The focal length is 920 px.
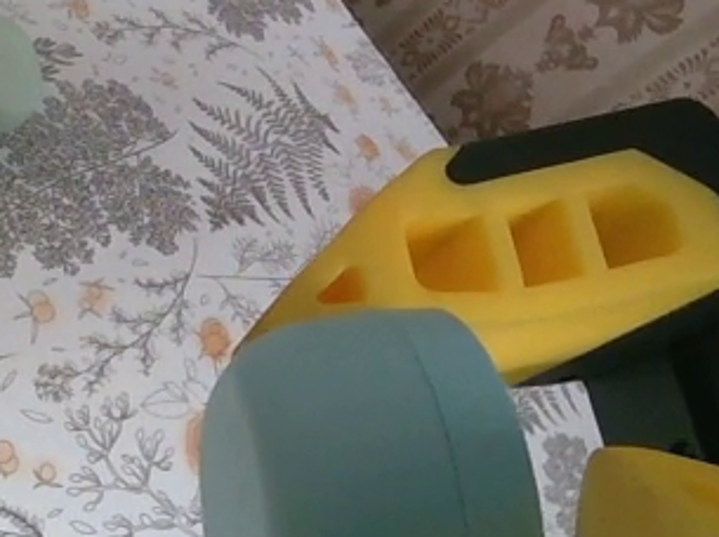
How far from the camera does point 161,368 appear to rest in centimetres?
42.5

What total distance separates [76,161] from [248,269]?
0.11 metres

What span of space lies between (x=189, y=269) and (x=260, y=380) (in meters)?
0.38

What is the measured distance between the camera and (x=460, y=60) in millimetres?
741

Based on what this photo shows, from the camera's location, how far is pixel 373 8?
0.76 m

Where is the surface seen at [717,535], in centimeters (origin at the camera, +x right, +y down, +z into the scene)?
(2.8, 2.1, 8.1)

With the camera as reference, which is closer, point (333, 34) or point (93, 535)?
point (93, 535)

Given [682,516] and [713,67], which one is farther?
[713,67]

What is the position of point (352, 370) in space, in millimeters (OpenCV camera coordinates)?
(-1, 10, 94)

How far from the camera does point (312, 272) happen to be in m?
0.12

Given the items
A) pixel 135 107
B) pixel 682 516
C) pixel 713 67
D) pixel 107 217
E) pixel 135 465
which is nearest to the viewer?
pixel 682 516

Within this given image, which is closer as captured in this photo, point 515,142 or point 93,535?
point 515,142

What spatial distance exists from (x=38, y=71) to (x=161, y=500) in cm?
20.7

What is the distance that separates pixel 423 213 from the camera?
4.83 inches

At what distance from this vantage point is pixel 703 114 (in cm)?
13.2

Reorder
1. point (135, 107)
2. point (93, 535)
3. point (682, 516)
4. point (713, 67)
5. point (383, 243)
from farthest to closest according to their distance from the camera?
point (713, 67) > point (135, 107) > point (93, 535) > point (383, 243) > point (682, 516)

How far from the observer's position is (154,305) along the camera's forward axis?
440mm

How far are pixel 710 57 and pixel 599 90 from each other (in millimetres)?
78

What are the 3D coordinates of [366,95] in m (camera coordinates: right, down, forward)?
(0.005, -0.125, 0.660)

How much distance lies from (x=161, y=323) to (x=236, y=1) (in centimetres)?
26.8

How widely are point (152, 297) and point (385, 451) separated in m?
0.37

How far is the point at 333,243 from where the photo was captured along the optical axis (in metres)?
0.12

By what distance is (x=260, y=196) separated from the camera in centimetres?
52.9
